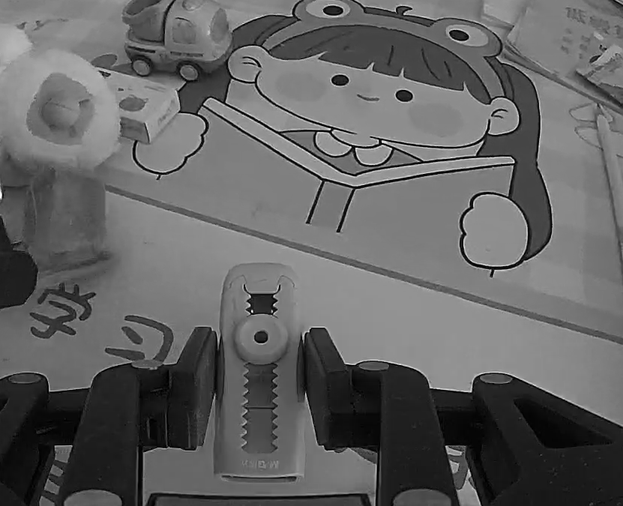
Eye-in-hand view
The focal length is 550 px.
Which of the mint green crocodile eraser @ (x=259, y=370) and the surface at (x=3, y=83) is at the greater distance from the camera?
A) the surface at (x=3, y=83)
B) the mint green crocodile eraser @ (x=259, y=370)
A
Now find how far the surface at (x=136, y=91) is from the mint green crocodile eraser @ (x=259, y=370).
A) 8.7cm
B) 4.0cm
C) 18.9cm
C
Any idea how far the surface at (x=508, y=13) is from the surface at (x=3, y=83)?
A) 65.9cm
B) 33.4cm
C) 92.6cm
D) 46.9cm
B
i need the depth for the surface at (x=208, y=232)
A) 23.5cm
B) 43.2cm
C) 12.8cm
A
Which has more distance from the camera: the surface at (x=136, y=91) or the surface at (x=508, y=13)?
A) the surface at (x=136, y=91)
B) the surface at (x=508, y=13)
B
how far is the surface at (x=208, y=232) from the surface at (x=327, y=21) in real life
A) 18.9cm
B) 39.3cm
A
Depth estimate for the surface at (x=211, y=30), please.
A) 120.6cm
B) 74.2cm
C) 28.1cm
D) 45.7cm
C
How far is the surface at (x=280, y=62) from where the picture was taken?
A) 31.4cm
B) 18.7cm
A
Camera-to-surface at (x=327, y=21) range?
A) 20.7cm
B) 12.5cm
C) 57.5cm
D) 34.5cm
D
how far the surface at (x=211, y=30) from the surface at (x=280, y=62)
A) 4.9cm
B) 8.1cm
A
